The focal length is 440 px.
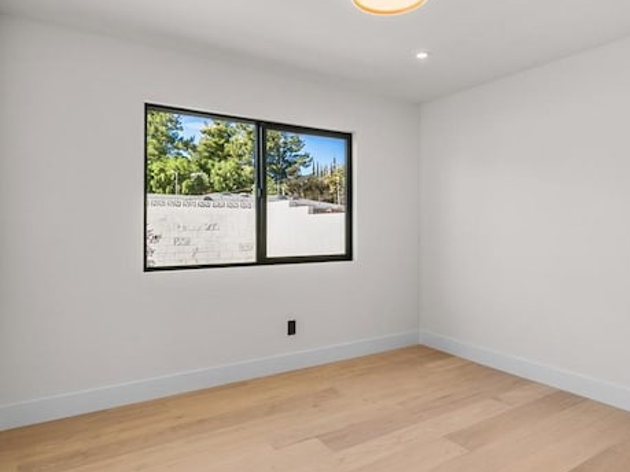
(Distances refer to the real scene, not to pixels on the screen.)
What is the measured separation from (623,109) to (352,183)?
6.91 feet

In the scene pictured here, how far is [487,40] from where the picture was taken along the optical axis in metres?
2.88

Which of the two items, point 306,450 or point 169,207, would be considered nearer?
point 306,450

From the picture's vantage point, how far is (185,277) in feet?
10.4

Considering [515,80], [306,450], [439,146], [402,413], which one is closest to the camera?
[306,450]

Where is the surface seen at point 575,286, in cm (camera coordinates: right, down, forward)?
(187, 36, 314)

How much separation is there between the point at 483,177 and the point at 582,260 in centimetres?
105

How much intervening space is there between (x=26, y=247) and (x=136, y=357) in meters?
0.98

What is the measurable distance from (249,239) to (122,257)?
0.96 metres

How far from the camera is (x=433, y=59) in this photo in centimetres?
322

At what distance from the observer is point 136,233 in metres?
2.97

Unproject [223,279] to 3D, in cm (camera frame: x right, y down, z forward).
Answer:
(-69, 32, 332)

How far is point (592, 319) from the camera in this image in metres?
3.05

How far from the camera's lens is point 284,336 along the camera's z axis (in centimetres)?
361

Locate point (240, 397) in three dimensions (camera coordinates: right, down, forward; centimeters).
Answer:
(-52, 112, 309)

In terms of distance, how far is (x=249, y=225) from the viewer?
3521 millimetres

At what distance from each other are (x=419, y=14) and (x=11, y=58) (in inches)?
95.6

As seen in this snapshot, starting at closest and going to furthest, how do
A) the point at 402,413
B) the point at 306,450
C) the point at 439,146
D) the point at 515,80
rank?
the point at 306,450 → the point at 402,413 → the point at 515,80 → the point at 439,146

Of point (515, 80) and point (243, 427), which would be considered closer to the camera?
point (243, 427)

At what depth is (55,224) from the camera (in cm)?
272

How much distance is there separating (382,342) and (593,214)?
6.81 feet

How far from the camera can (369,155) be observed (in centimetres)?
407

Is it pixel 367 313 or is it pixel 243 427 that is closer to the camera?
pixel 243 427
